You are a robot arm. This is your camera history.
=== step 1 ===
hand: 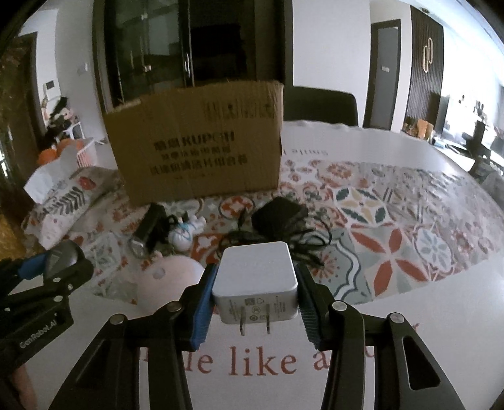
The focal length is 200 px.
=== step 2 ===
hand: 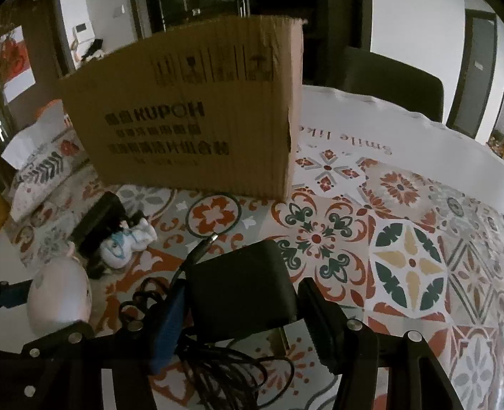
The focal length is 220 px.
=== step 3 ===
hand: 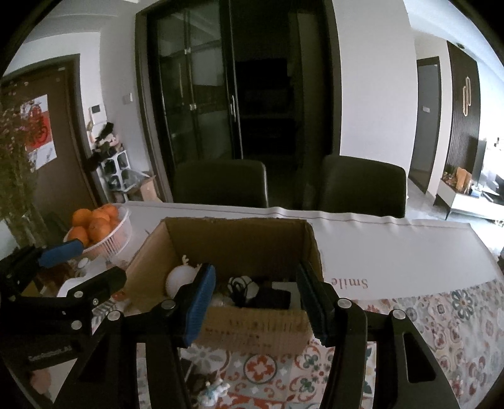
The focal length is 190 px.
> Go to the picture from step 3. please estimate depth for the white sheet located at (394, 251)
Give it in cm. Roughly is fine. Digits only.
38
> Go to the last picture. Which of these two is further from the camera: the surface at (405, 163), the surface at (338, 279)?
surface at (405, 163)
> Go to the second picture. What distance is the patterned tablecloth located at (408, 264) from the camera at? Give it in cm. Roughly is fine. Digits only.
14
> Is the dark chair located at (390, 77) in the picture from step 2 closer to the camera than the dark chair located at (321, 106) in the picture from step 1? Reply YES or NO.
YES
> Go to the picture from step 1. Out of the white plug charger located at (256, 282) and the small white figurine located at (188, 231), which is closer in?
white plug charger
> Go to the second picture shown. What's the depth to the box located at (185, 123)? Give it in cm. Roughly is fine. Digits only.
15
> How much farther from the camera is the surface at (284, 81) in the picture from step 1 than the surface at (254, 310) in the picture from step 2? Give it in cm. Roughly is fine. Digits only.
112
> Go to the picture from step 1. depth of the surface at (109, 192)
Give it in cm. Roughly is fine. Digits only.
33
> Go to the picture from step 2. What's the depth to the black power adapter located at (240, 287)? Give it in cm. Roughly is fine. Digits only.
9
